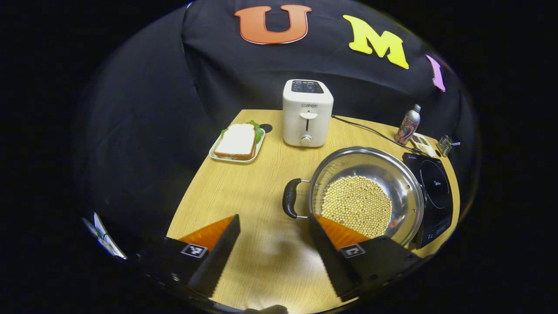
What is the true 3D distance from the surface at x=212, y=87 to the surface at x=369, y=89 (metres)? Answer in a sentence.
The surface at x=212, y=87 and the surface at x=369, y=89 sit about 0.732m from each other.
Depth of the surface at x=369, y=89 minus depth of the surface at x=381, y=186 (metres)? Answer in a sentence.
Relative to the surface at x=381, y=186, the surface at x=369, y=89 is further back by 0.221m.
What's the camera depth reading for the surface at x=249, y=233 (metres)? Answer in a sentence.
By my estimate, the surface at x=249, y=233 is 0.224m from the camera.
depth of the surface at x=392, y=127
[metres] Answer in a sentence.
The estimated depth of the surface at x=392, y=127 from the camera is 0.486m.
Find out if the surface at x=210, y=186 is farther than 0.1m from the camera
Yes.
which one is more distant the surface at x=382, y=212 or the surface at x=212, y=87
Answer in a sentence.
Between the surface at x=382, y=212 and the surface at x=212, y=87, the object deeper in the scene is the surface at x=212, y=87.
